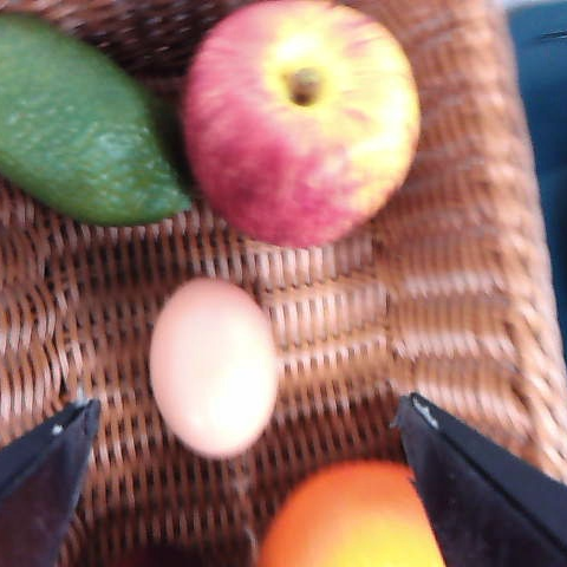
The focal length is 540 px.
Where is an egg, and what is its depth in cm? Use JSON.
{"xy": [213, 365], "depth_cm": 17.1}
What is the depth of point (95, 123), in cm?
15.7
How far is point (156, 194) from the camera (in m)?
0.173
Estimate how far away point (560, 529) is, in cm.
7.4
